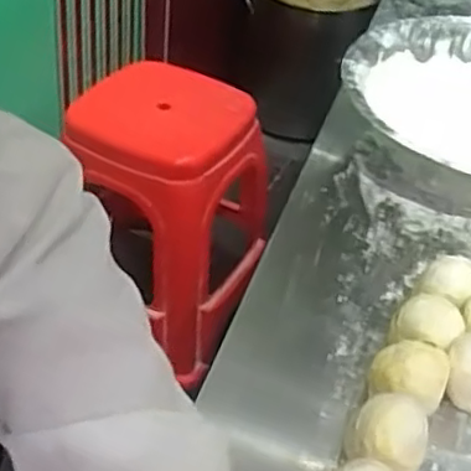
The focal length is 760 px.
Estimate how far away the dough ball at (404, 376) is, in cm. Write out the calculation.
Edges: (371, 363), (446, 385)
Actual size ≈ 5.1 cm
Size in pixels = √((446 − 371)² + (385 − 363)²) = 78 px
Distance = focal length × actual size / size in pixels = 760 × 5.1 / 78 = 49.7 cm
